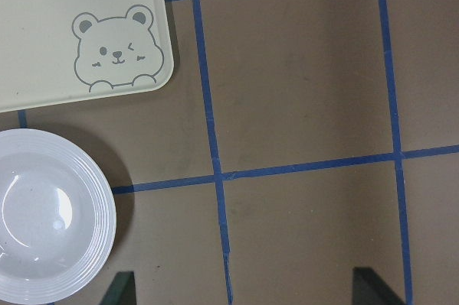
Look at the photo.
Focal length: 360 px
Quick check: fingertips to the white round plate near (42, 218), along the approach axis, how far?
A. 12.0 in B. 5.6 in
A. 12.0 in
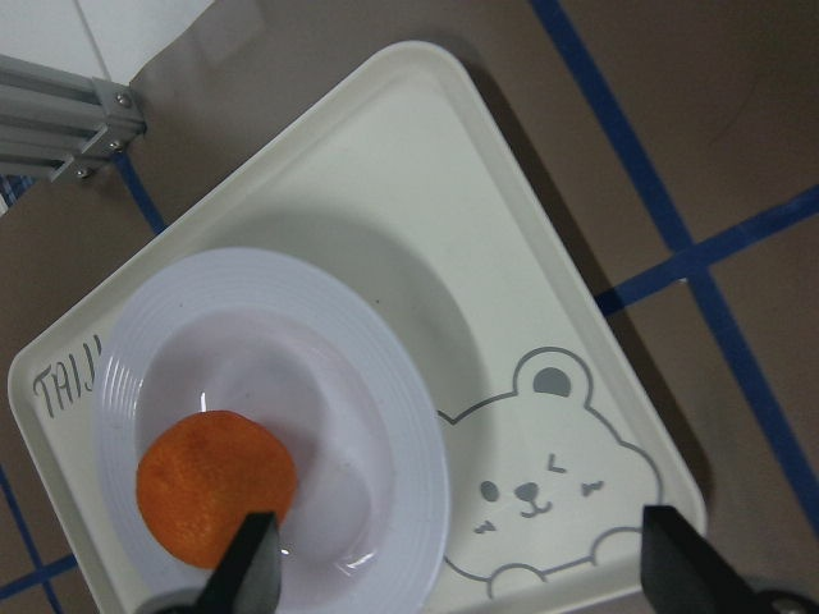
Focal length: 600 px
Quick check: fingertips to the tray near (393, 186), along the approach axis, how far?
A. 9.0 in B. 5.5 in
B. 5.5 in
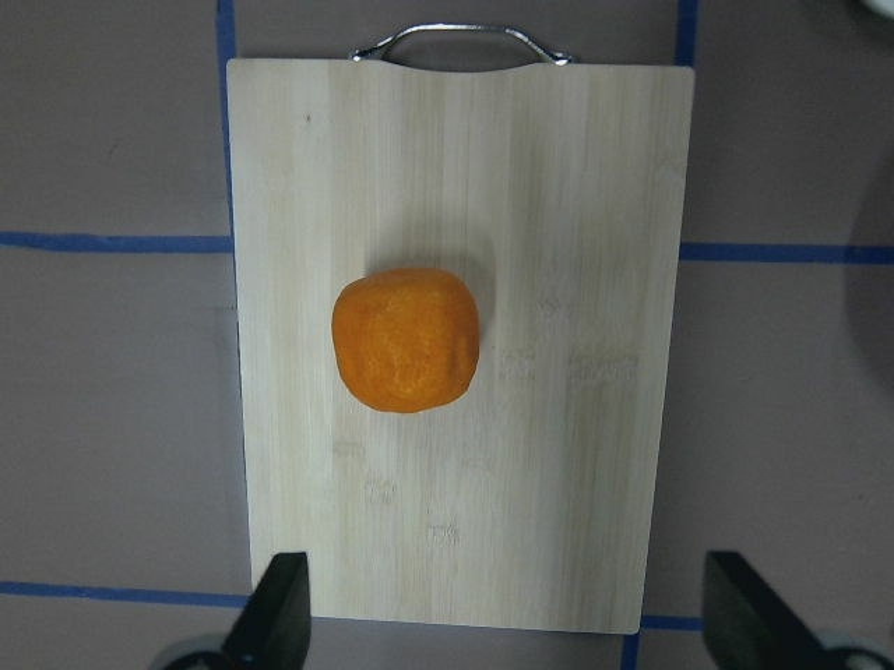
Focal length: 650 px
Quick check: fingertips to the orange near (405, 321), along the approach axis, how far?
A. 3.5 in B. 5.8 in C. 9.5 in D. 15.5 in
B. 5.8 in
